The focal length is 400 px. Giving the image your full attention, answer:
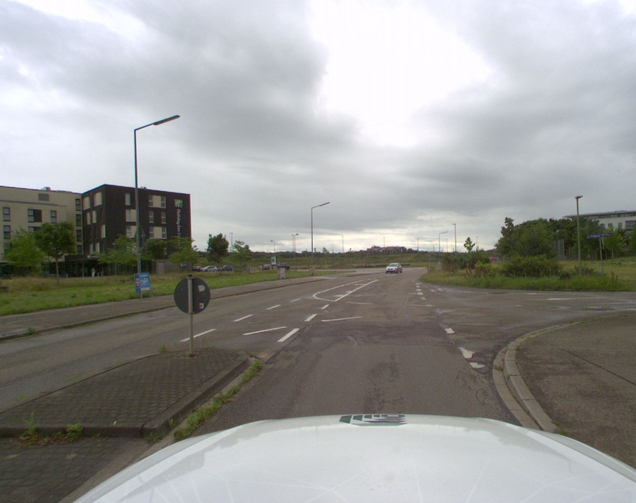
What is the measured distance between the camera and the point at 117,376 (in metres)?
5.88

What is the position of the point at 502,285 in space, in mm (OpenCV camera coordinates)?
(11643, 2128, 23755)

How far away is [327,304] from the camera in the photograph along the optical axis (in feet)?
51.8

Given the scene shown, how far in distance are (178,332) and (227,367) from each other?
15.1ft

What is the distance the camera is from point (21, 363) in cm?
746

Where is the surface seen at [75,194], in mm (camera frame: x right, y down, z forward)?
(-46162, -10880, 85109)

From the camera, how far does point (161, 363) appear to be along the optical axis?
6.48 meters

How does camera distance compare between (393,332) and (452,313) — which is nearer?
(393,332)

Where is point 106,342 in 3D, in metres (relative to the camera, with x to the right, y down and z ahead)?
(-4.46, 1.96, 9.26)

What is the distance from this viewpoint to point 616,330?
7503 millimetres

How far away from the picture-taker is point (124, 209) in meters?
78.8

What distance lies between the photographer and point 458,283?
2725cm

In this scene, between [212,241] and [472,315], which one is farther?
[212,241]

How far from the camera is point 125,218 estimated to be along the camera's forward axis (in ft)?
258

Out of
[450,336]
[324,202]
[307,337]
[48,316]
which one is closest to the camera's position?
[450,336]

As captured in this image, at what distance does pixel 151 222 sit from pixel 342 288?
2563 inches

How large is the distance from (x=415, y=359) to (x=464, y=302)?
994 centimetres

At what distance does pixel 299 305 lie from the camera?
16013 millimetres

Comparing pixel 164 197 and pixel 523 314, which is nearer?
pixel 523 314

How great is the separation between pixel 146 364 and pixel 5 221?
8479 cm

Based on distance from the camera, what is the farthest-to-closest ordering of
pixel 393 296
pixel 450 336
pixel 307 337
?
pixel 393 296, pixel 307 337, pixel 450 336

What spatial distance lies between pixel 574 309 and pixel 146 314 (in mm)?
14536

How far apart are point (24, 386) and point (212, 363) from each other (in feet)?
8.17
